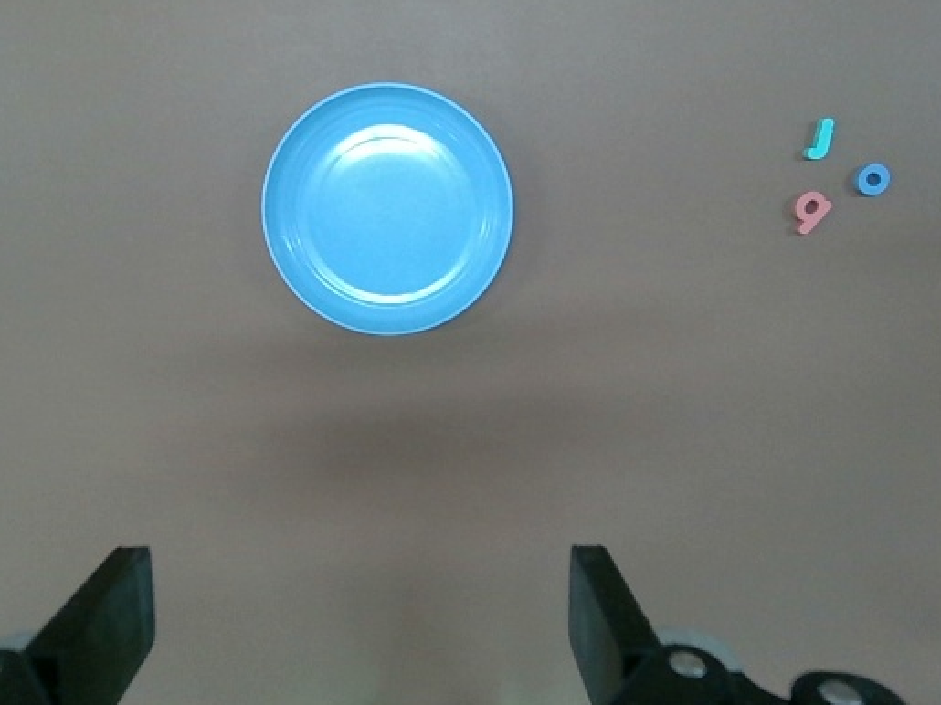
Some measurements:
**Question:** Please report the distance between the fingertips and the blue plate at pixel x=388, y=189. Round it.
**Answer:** Around 43 cm.

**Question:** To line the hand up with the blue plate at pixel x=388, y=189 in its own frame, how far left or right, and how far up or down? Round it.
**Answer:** Left 1 cm, then up 11 cm.

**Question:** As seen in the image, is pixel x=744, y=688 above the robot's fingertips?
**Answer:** No.

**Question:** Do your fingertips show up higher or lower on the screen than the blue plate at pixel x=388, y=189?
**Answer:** Lower.

